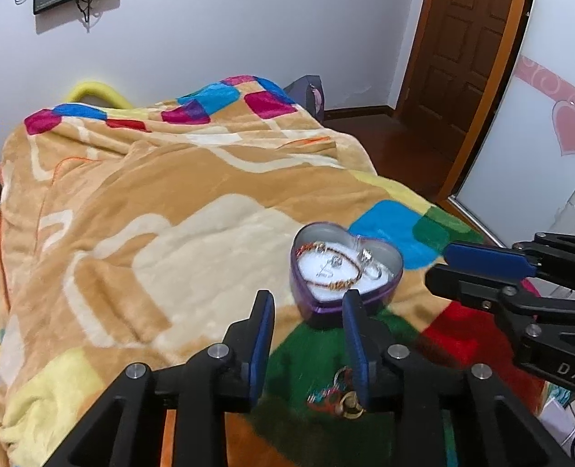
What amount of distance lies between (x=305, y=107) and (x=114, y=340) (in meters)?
1.385

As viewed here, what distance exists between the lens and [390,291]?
0.216m

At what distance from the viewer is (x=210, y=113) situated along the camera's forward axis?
0.641m

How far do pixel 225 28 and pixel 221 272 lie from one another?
4.351 feet

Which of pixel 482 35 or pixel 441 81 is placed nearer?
pixel 482 35

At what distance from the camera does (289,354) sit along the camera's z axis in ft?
0.651

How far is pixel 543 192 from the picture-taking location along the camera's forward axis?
2.394 ft

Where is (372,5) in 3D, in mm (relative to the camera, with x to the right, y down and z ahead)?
(508, -1454, 1275)

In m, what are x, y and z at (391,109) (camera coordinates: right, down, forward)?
(0.836, -1.019, 2.006)

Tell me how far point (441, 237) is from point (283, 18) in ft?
4.703

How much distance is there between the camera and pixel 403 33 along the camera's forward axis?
5.051 ft

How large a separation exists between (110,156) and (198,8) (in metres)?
1.014

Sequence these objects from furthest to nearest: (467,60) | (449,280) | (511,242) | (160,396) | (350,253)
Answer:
1. (467,60)
2. (511,242)
3. (350,253)
4. (449,280)
5. (160,396)

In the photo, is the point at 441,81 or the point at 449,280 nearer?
the point at 449,280

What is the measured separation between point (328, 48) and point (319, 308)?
1705 millimetres

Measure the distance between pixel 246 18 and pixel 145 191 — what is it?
127.3 cm

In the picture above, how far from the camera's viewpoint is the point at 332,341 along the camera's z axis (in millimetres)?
207

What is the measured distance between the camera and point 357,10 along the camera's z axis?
50.00 inches

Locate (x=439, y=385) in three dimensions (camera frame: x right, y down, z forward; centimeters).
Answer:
(4.2, 4.4, 6.2)

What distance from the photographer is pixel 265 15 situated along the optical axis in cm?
109.8

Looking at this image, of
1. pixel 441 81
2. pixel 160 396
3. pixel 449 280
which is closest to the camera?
pixel 160 396

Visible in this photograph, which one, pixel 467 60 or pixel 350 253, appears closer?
pixel 350 253

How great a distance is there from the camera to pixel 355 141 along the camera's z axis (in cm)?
56.9
